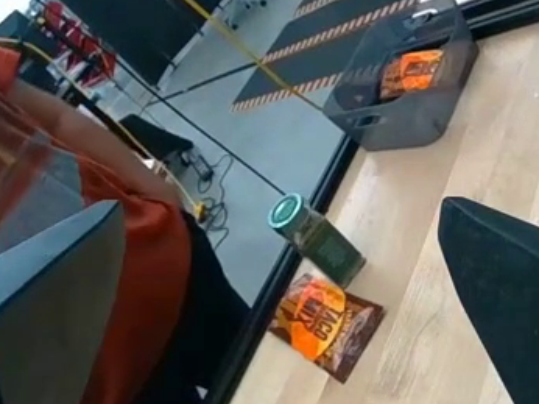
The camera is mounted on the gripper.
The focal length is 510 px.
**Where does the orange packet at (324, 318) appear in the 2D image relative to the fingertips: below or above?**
below

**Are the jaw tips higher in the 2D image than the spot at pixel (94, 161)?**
no

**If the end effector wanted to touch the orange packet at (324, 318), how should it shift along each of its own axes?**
right: 0.081 meters, down: 0.291 meters and forward: 0.320 meters

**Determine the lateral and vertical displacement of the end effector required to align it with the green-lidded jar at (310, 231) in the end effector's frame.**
right: 0.066 meters and down: 0.207 meters

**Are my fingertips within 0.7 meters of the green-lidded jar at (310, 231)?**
yes

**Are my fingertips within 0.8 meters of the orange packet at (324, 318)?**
yes

